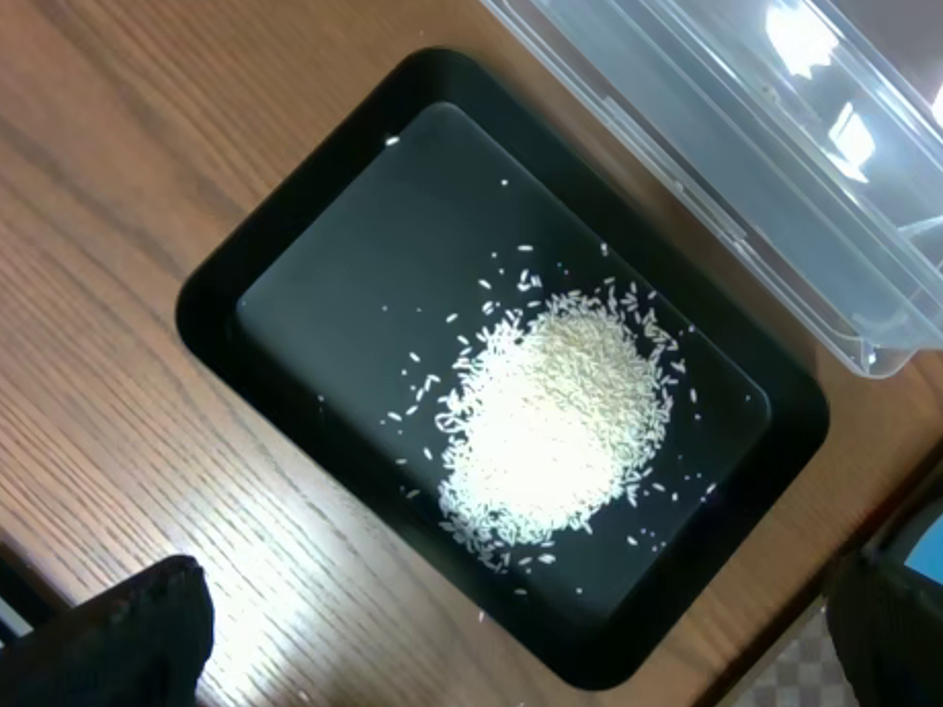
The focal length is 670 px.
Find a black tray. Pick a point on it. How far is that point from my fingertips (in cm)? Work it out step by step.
Where the fingertips would meet: pixel (508, 589), depth: about 9.5 cm
Black tray: pixel (443, 181), depth: about 34.8 cm
Ahead = object depth - fingertip depth = 34.8 - 9.5 = 25.3 cm
Right of the fingertips: about -3.7 cm
Down from the fingertips: about -12.4 cm
Straight-line distance = sqrt(ahead^2 + right^2 + down^2) = sqrt(25.3^2 + (-3.7)^2 + (-12.4)^2) = 28.4 cm
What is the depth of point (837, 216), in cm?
27.4
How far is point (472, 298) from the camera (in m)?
0.347
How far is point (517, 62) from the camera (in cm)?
35.7
